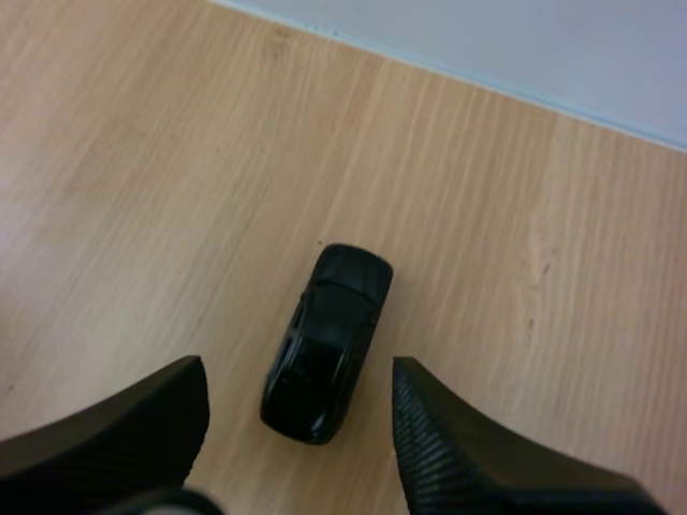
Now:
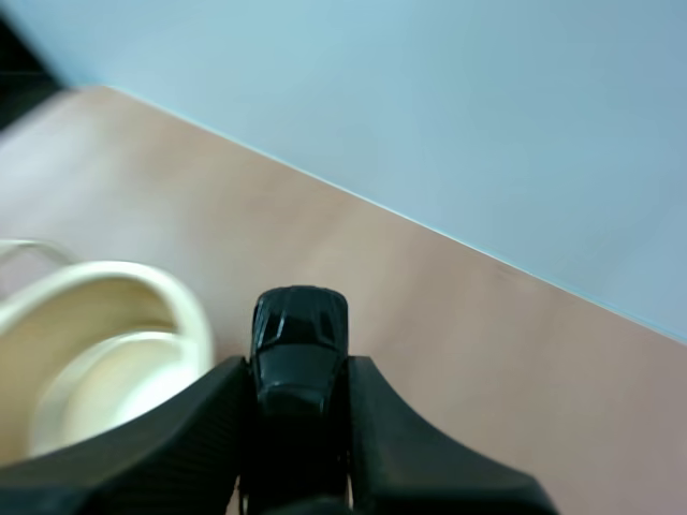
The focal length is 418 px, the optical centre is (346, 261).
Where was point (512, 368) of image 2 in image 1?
[244, 166]
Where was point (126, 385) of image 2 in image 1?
out of view
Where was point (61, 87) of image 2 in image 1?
out of view
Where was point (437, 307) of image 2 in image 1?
[123, 100]
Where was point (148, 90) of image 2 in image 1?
out of view
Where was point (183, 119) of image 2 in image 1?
out of view
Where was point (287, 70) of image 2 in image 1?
out of view
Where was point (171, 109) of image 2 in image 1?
out of view
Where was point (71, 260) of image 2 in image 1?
out of view
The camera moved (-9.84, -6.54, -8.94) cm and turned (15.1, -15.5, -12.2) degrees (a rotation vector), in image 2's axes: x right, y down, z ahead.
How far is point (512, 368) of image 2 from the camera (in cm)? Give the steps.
In image 1: (244, 166)
Lens distortion: small
Without the rotation = (244, 166) rotated by (-15.1, 15.5, 12.2) degrees = (370, 272)
Parallax in x = 370 - 512 = -142 px
Pixels from centre = 370 - 346 = 24 px
Depth = (focal length · move right - pixels from centre · move ahead) / parallax = (418 · (-9.84) - 24 · (-8.94)) / (-142) = (-4113.12 - (-214.56)) / (-142) = -3898.56 / (-142) = 27.5 cm
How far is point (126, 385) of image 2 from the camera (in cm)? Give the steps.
In image 1: out of view, so can't triangulate
Estimated depth ≈ 28.6 cm
